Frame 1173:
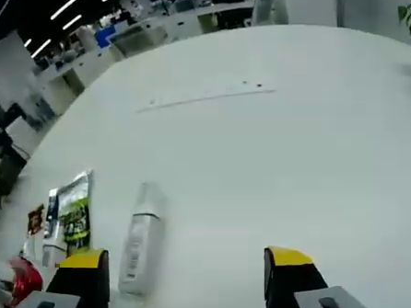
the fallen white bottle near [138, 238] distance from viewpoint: 0.167 m
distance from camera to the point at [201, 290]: 0.147 m
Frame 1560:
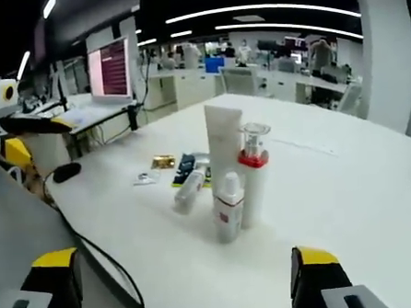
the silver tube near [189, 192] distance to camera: 0.362 m
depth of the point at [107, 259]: 0.253 m
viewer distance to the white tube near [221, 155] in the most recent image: 0.296 m
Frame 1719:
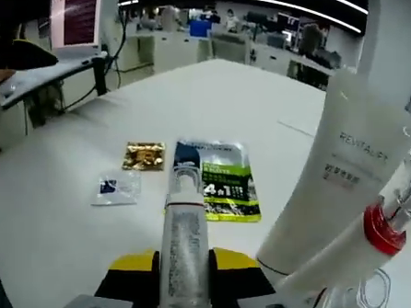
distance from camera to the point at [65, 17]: 0.343 m
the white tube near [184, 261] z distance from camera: 0.094 m
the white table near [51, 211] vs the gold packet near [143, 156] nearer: the white table
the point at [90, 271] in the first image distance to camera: 0.071 m
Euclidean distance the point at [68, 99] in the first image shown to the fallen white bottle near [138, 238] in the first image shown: 3.877 m
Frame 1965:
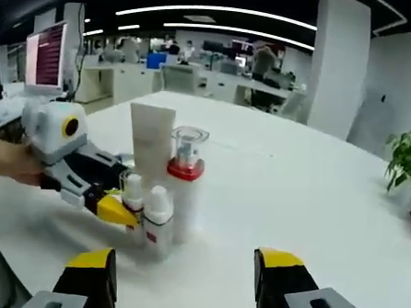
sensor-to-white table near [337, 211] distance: 0.391 m
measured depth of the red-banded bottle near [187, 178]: 0.215 m
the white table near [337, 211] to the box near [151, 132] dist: 0.460 m
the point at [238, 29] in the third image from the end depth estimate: 5.238 m
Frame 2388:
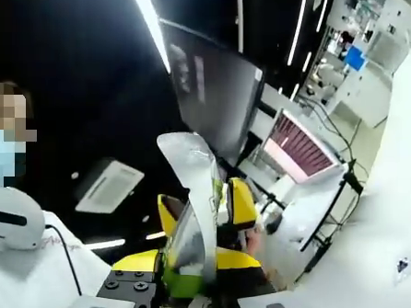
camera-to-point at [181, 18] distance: 2.000 m
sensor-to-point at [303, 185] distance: 0.699 m
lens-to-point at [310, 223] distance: 0.430 m
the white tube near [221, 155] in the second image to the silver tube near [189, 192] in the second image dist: 0.111 m
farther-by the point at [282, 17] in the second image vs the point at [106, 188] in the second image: 4.098 m
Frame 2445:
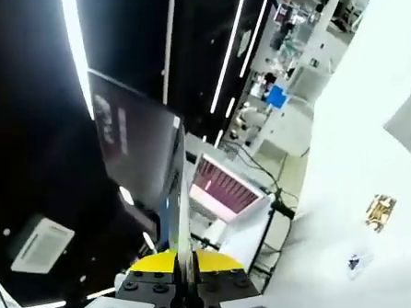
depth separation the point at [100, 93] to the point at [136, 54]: 1.851 m
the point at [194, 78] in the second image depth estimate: 2.789 m
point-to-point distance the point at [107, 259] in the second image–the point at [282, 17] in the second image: 6.623 m
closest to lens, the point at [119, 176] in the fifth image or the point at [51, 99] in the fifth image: the point at [51, 99] in the fifth image
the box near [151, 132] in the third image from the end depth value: 0.222 m
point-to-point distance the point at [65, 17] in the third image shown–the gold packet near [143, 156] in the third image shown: 0.496 m
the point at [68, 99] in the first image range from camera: 2.920 m
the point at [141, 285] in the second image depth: 0.217 m
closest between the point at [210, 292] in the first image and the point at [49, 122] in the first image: the point at [210, 292] in the first image
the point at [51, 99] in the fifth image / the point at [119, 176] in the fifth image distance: 1.538 m
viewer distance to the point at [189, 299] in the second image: 0.202 m
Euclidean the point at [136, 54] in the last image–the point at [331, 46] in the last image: 2.478 m
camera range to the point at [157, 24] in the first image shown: 1.797 m
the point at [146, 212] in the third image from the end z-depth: 0.200 m
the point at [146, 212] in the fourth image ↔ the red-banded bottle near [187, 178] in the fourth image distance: 0.060 m
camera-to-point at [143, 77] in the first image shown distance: 0.563 m
